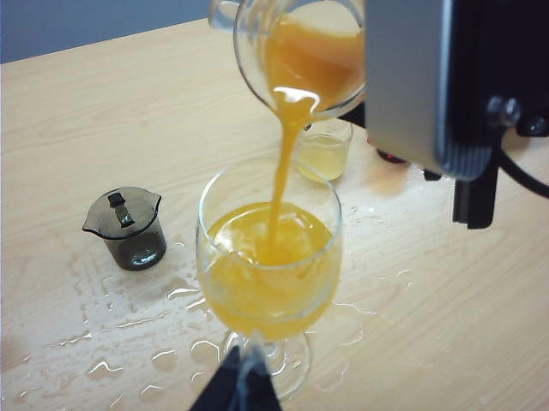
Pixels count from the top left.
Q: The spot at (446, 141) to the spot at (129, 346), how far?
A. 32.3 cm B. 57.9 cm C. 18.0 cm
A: A
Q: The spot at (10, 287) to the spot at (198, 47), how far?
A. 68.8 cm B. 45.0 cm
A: B
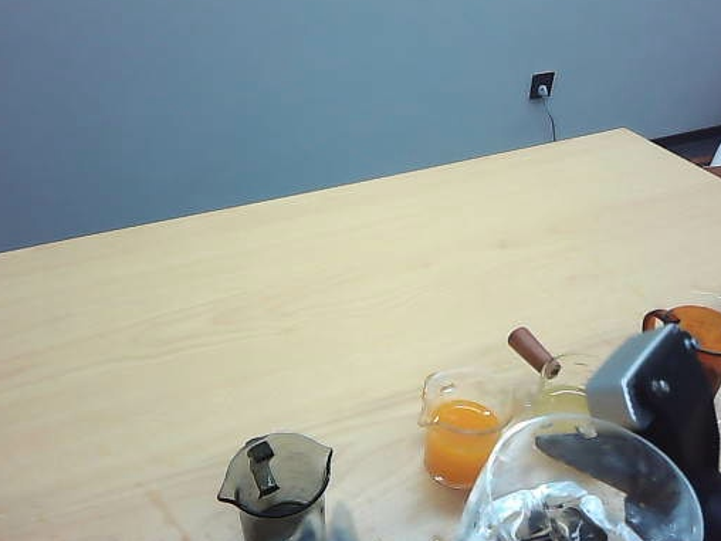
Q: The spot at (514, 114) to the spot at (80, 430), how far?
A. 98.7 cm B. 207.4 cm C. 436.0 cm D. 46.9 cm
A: B
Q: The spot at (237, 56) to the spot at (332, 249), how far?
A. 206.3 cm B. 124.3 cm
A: B
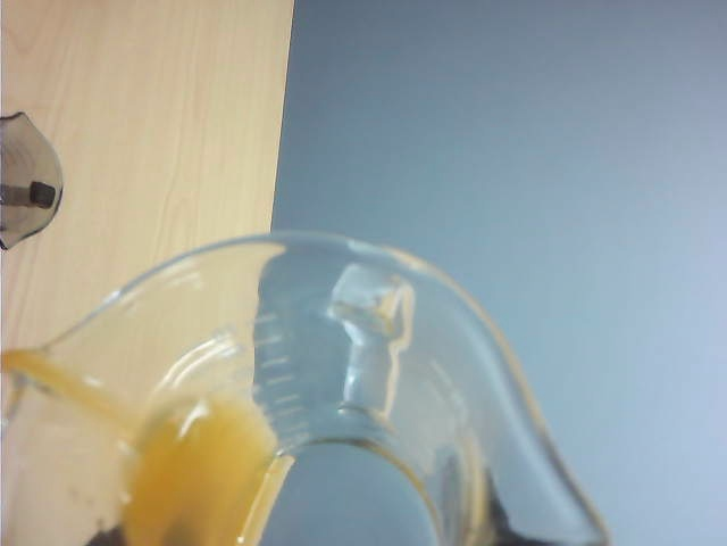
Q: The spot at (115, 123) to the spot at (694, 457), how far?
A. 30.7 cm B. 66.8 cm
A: B
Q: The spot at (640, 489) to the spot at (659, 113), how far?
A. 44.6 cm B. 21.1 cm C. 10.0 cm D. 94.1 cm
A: A
